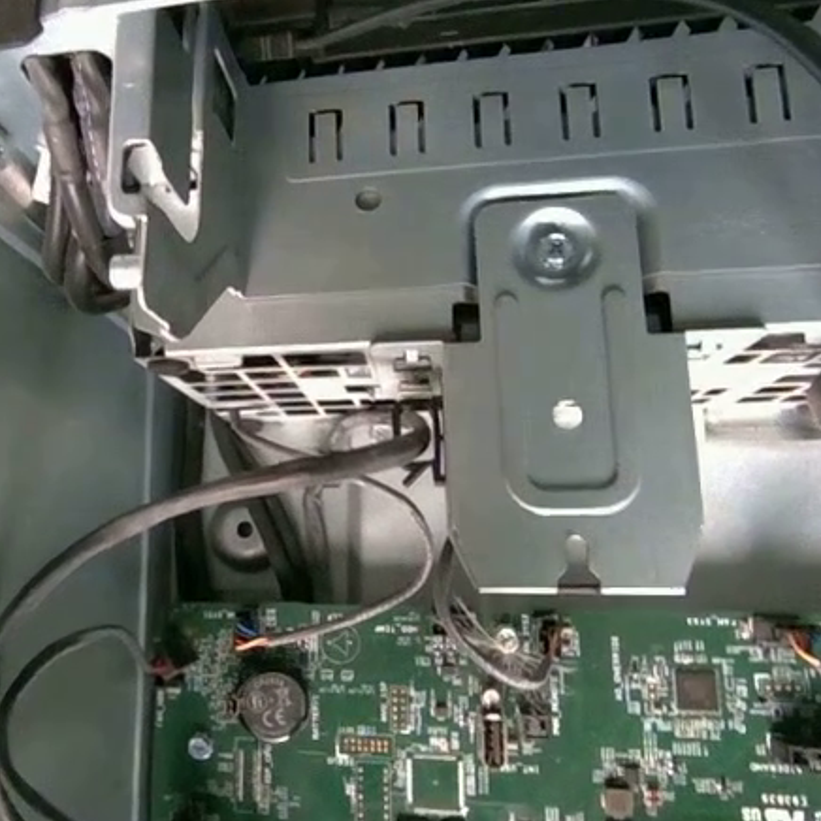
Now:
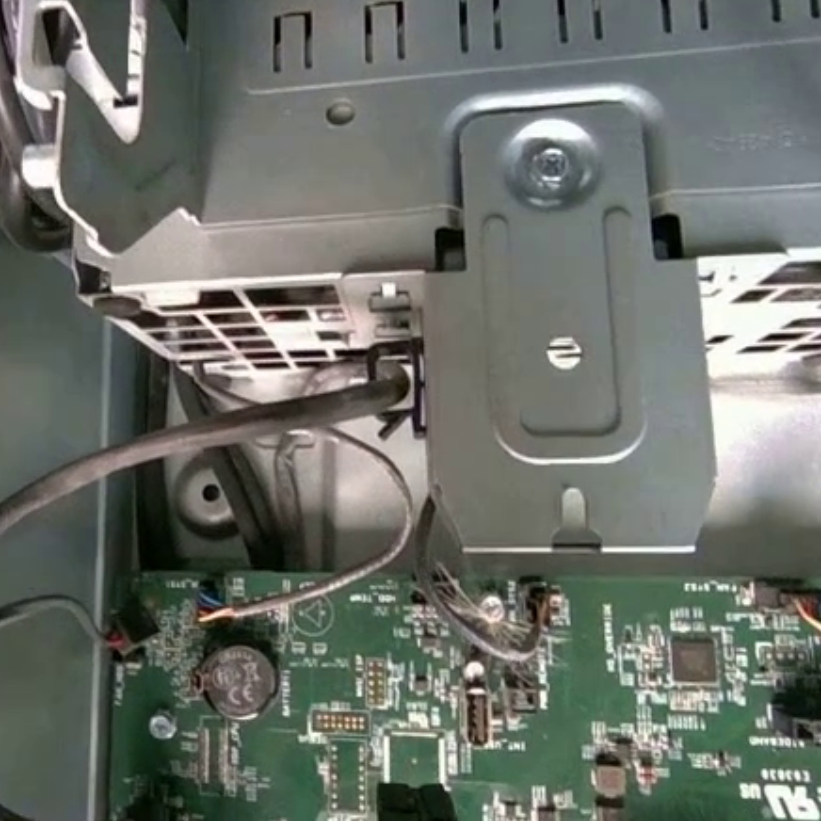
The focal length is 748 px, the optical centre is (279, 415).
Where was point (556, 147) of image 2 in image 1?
[559, 232]
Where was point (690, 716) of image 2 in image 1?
[693, 743]
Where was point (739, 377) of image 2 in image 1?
[739, 423]
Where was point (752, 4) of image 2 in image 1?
[731, 107]
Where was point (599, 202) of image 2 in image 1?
[598, 281]
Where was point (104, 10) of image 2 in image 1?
[172, 133]
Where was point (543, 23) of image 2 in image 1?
[547, 122]
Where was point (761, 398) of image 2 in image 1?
[759, 444]
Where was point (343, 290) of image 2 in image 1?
[371, 355]
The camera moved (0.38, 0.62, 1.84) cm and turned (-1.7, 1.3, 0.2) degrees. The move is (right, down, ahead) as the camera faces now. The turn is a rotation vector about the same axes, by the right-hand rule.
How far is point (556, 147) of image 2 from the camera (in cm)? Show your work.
Same point in image 1: (559, 232)
Lens distortion: small
Without the rotation = (559, 232) rotated by (1.7, -1.3, -0.2) degrees = (541, 209)
Parallax in y = 209 - 147 = 62 px
Pixels from centre = 209 - 415 = -206 px
Depth = (focal length * move down - pixels from centre * move ahead) / parallax = (748 * 0.62 - (-206) * 1.84) / 62 = (463.76 - (-379.04)) / 62 = 842.8 / 62 = 13.6 cm
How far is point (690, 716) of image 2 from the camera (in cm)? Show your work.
Same point in image 1: (693, 743)
Lens distortion: small
Without the rotation = (693, 743) rotated by (1.7, -1.3, -0.2) degrees = (667, 712)
Parallax in x = 667 - 690 = -23 px
Pixels from centre = 667 - 279 = 388 px
Depth = (focal length * move right - pixels from centre * move ahead) / parallax = (748 * 0.38 - 388 * 1.84) / (-23) = (284.24 - 713.92) / (-23) = -429.68 / (-23) = 18.7 cm
